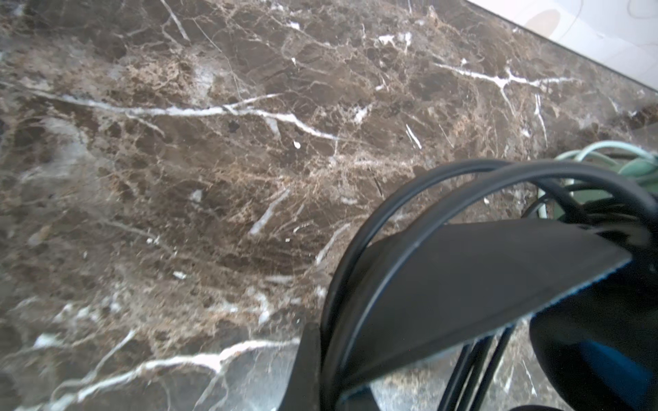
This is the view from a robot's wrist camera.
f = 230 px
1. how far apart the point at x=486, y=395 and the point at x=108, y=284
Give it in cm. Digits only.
30.7
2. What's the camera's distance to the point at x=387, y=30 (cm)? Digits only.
24.0
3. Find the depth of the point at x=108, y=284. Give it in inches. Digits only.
5.5
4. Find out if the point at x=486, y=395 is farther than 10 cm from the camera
Yep.
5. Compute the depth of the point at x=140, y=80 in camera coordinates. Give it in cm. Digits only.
16.2
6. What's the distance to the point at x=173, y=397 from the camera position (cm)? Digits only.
14.0
